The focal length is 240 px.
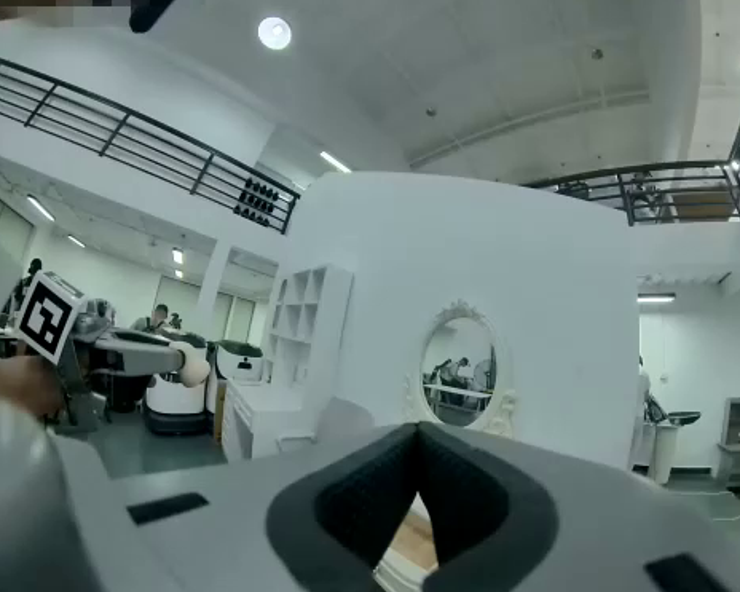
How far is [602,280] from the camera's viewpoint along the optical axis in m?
0.735

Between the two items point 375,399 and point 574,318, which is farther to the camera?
point 375,399

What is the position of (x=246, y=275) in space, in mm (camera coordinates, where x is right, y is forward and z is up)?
(-2542, 4852, 432)

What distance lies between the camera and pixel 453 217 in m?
1.458

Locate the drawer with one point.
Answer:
(413, 541)

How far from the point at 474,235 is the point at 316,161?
16.589 ft

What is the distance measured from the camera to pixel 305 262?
9.721ft

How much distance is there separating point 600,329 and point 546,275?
1.156ft

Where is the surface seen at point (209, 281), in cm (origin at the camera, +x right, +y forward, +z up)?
(-220.4, 312.9, 20.8)

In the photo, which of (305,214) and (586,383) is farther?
(305,214)

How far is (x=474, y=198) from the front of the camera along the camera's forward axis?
137.4 centimetres

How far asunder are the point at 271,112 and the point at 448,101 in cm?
334.2

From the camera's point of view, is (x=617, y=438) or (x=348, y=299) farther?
(x=348, y=299)

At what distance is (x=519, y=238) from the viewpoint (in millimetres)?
1085

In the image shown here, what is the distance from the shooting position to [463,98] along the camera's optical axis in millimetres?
3638

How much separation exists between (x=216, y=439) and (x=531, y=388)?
2827 millimetres

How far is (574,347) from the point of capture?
76.1 cm

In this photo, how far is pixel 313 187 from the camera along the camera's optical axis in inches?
147.09
